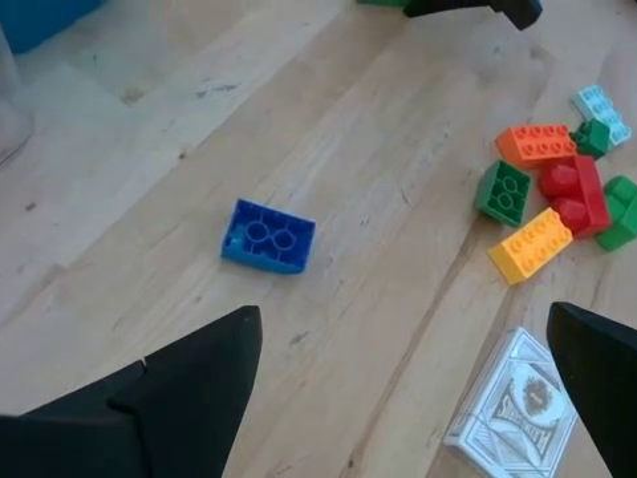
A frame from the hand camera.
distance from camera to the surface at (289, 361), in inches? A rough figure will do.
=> 10 in
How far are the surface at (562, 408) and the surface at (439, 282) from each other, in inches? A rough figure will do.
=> 4 in
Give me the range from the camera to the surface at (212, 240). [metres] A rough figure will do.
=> 0.27 m
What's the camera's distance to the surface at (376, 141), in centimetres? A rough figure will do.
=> 32 cm
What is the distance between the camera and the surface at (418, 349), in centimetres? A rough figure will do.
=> 27 cm
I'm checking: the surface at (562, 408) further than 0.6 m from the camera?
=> No
